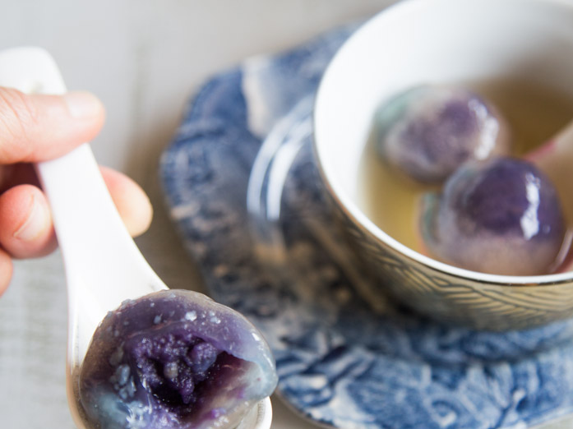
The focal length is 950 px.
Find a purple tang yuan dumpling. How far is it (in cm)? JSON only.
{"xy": [173, 375], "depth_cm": 20.6}
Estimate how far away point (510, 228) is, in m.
0.253
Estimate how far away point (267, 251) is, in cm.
28.2
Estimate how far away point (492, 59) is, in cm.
29.9
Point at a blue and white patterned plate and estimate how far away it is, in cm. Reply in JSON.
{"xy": [380, 337], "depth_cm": 26.9}
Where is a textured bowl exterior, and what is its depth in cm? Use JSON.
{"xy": [484, 294], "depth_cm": 23.1}
